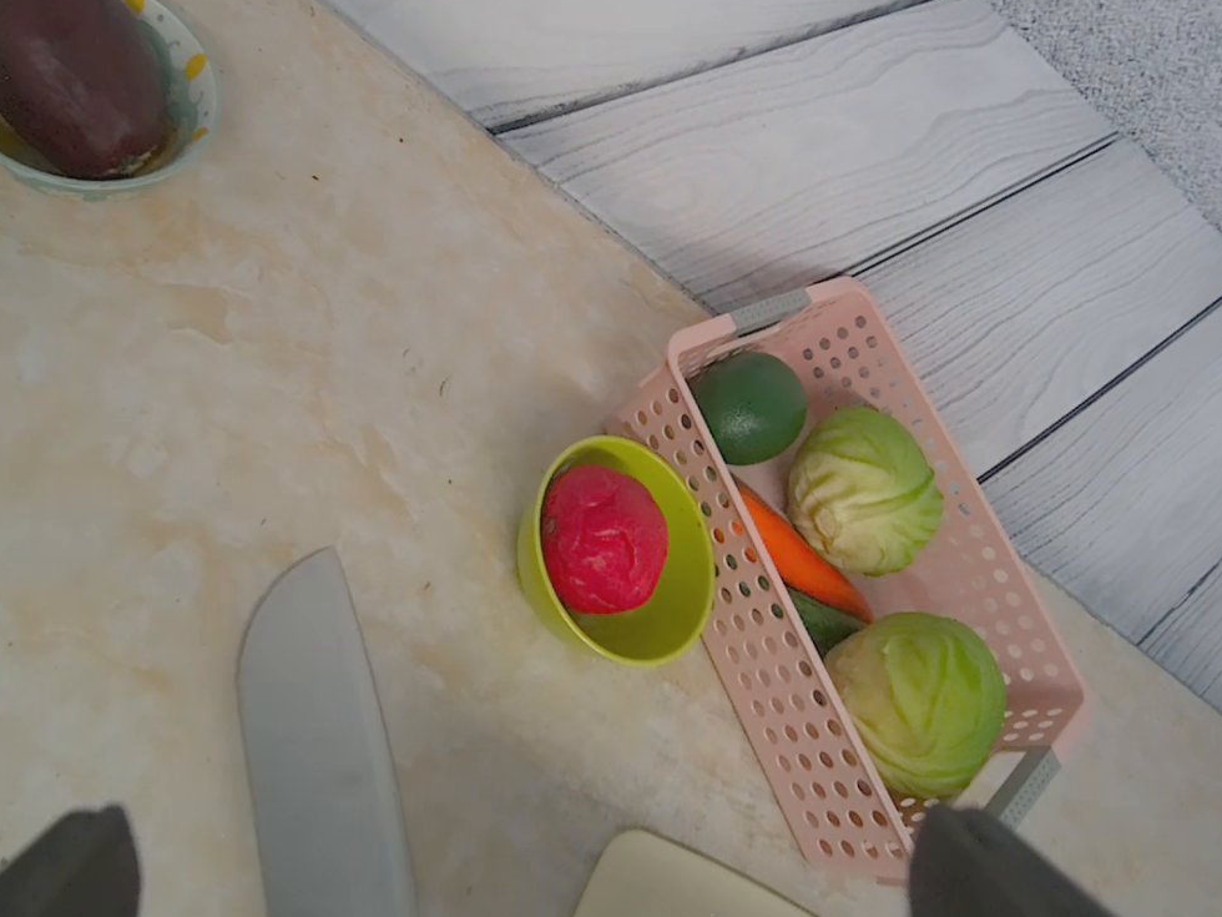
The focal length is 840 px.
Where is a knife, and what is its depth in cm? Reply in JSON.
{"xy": [334, 851], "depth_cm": 35.1}
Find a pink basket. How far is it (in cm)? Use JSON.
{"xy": [808, 741], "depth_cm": 43.3}
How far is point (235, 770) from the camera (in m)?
0.34
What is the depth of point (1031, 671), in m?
0.53
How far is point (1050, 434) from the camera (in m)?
0.61
